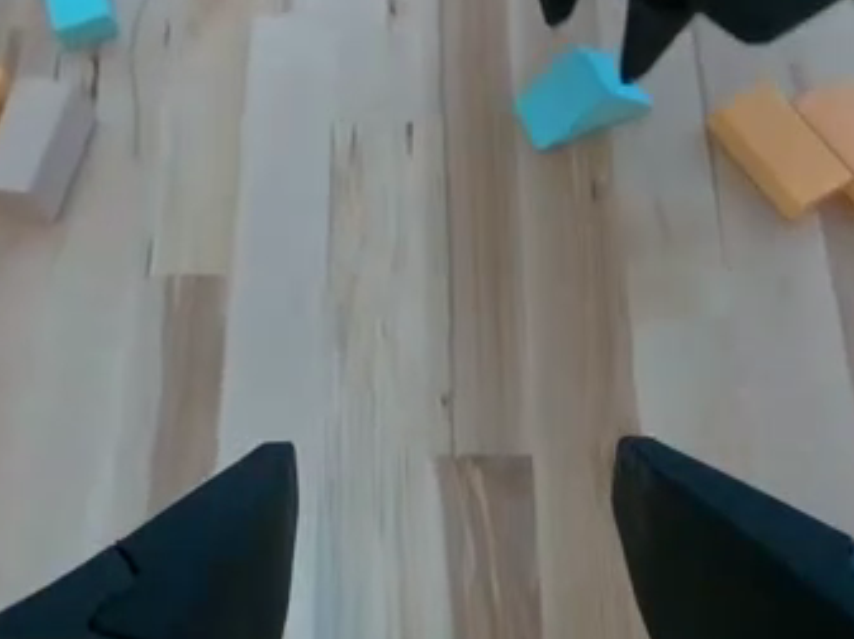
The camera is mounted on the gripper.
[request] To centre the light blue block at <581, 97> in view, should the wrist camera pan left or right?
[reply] Right
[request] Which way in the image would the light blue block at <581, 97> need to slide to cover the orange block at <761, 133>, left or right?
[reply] Right
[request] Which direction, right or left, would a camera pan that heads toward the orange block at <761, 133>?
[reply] Right
